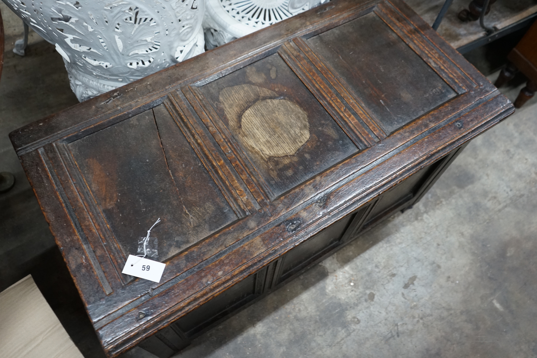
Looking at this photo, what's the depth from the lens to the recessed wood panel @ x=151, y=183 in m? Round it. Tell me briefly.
0.89 m or so.
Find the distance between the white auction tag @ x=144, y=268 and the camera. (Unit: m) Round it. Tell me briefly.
The camera is 0.82 m from the white auction tag @ x=144, y=268.
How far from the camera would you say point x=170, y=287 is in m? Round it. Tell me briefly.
The depth is 0.81 m.
